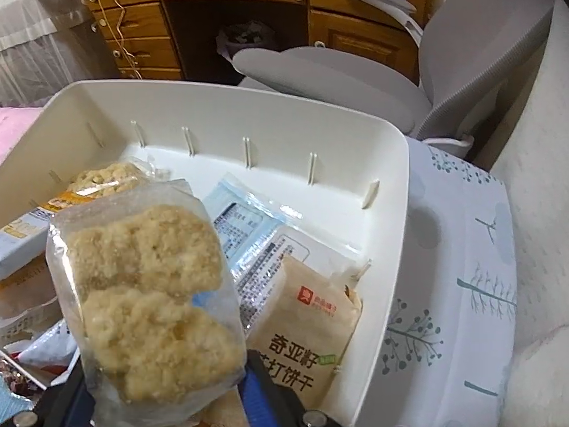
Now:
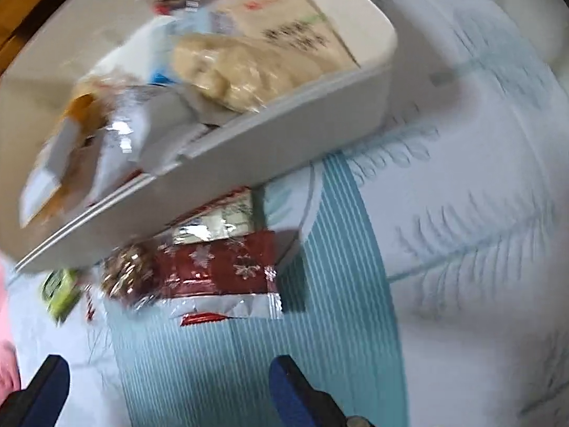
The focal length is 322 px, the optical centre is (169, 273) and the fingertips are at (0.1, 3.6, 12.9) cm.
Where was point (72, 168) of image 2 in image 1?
[20, 275]
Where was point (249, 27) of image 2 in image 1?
[268, 316]
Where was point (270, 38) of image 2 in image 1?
[270, 350]
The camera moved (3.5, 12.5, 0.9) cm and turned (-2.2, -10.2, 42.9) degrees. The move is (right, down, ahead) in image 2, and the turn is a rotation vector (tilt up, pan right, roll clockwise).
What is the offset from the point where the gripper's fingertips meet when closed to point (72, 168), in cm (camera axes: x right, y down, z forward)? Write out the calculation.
Match in image 1: (20, 275)
Lens distortion: too large to triangulate
Depth by eye ≈ 22.6 cm
Right of the camera ≈ -7.4 cm
Down from the camera ≈ -7.9 cm
From the fingertips = (right, down, depth) − fingertips = (-7.4, -7.9, 22.6) − (0.1, 3.6, 12.9) = (-7.5, -11.5, 9.7) cm
If I closed now, would that point be between the fingertips? no
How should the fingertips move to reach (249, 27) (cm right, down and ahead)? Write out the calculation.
Match in image 1: (268, 316)
Lens distortion: too large to triangulate
Depth by eye ≈ 15.9 cm
Right of the camera ≈ 5.2 cm
Down from the camera ≈ -16.0 cm
From the fingertips = (right, down, depth) − fingertips = (5.2, -16.0, 15.9) − (0.1, 3.6, 12.9) = (5.1, -19.6, 3.0) cm
If I closed now, would that point be between the fingertips? no
